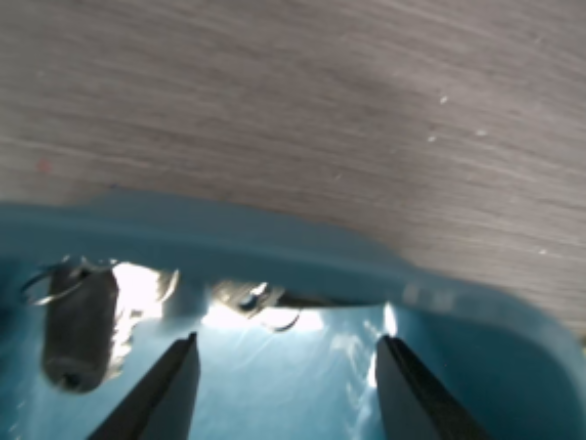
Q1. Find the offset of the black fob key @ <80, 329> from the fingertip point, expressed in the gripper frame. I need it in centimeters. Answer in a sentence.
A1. 6 centimetres left, 1 centimetre up and 0 centimetres forward to get there.

